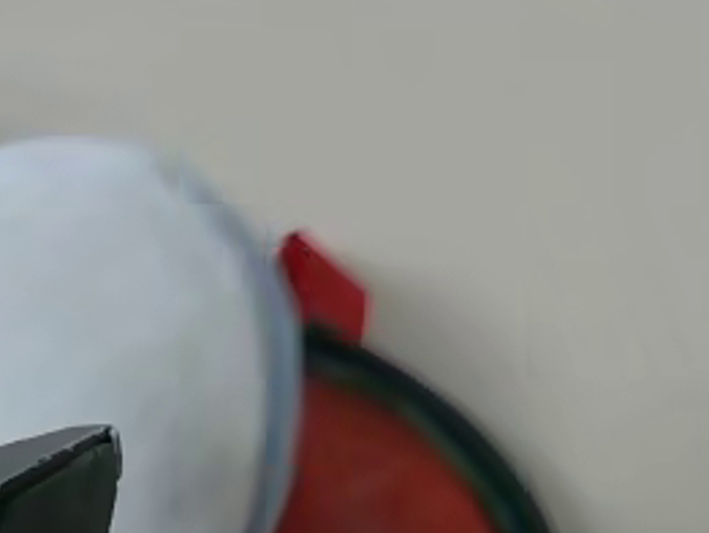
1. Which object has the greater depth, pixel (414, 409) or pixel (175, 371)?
pixel (414, 409)
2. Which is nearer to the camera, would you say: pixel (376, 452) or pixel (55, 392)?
pixel (55, 392)
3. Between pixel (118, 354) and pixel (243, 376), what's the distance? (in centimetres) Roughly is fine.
2
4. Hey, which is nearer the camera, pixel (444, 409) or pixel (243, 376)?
pixel (243, 376)
